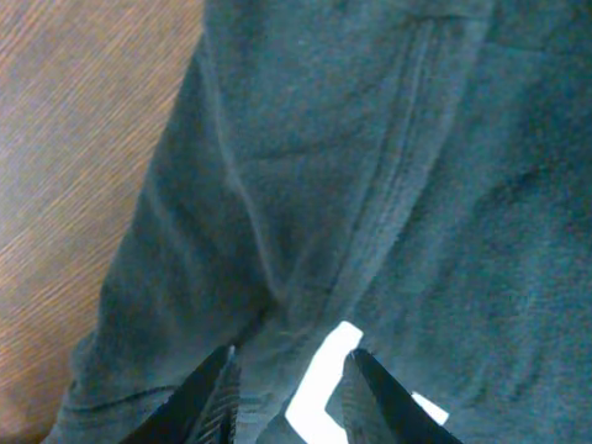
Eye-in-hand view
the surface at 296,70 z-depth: 114 mm.
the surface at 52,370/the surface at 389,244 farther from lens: The surface at 52,370.
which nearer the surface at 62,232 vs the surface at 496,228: The surface at 496,228.
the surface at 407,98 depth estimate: 104 mm.
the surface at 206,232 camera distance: 137 mm.
